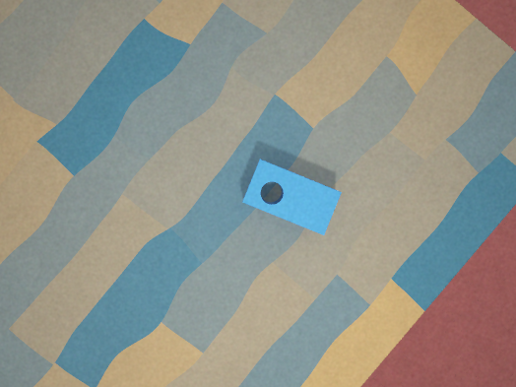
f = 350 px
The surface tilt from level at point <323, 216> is 0 degrees.
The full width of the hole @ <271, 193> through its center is 2 centimeters.
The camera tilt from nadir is 4 degrees.
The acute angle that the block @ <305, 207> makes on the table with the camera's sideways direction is 22 degrees.
